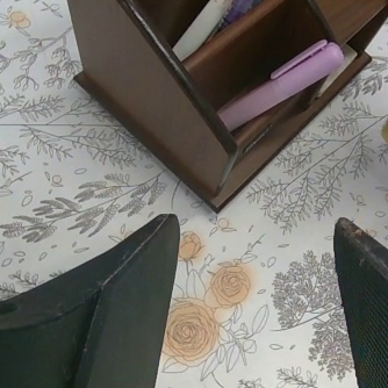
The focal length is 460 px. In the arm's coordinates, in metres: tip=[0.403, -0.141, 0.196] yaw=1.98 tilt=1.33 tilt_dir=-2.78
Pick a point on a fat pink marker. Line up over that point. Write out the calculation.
Fat pink marker: pixel (284, 84)
Going straight down, the gripper lands at: (198, 307)
Offset right in the image: about 0.037 m
Offset up in the image: about 0.125 m
Image right, in the arm's axes = (cos(yaw), sin(yaw)) = (cos(1.98), sin(1.98)) = (-0.398, 0.917)
Image up, in the arm's axes = (-sin(yaw), cos(yaw)) = (-0.917, -0.398)
Move = offset right * image right + offset up * image up = 0.037 * (-0.398, 0.917) + 0.125 * (-0.917, -0.398) = (-0.129, -0.016) m
Goal = tip + move = (0.403, -0.141) + (-0.129, -0.016) = (0.274, -0.157) m
Distance to move = sqrt((-0.129)^2 + (-0.016)^2) = 0.130 m
Lined up before the move (within 0.02 m)? 0.130 >= 0.02, so no
